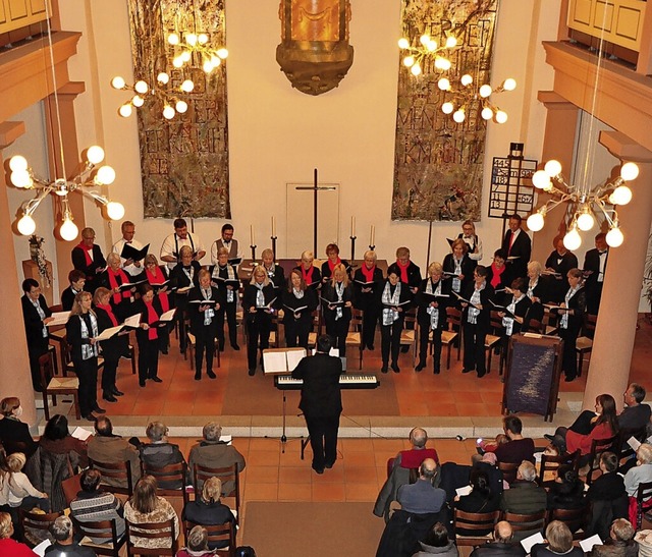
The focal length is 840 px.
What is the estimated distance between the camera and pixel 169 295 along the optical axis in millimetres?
13258

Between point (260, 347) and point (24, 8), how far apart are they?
5.85 m

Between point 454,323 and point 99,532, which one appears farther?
point 454,323

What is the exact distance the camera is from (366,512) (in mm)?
9656

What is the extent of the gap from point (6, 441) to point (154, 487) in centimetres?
229

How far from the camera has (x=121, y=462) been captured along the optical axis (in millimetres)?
8680

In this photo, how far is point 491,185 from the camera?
1496cm

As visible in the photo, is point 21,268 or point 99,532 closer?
point 99,532

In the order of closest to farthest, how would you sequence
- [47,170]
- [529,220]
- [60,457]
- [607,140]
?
[529,220] → [60,457] → [607,140] → [47,170]

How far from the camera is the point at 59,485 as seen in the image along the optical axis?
8695 millimetres

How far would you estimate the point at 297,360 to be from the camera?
1041 centimetres

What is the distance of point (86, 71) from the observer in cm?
1423

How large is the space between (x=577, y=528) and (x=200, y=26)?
34.0ft

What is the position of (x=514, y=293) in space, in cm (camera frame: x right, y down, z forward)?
(263, 21, 1164)

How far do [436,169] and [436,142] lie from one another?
0.50 m

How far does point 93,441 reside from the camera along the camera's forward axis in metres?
8.85

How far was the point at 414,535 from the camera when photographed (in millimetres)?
7945

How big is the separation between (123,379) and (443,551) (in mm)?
6609

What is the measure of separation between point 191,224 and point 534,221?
958cm

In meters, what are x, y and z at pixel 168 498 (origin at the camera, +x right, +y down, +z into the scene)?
(-1.87, 2.61, 9.91)

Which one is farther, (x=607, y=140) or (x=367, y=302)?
(x=367, y=302)

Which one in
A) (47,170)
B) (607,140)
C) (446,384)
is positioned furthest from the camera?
(47,170)

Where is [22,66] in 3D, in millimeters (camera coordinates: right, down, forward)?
(-4067, -2844, 11219)
